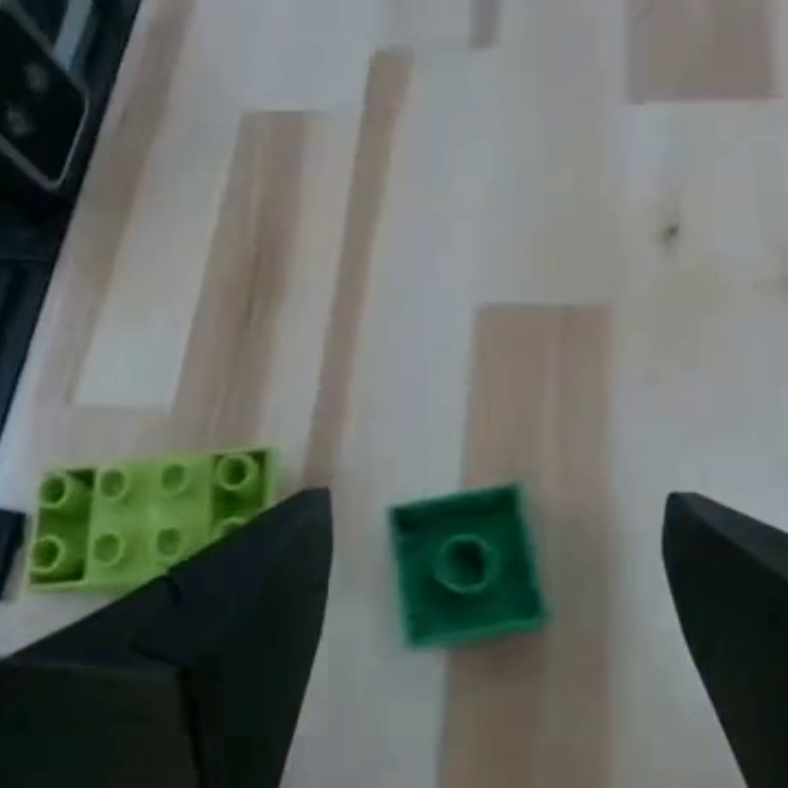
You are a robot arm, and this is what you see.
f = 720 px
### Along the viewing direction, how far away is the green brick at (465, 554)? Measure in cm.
16.5

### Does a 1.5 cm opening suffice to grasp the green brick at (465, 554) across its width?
No

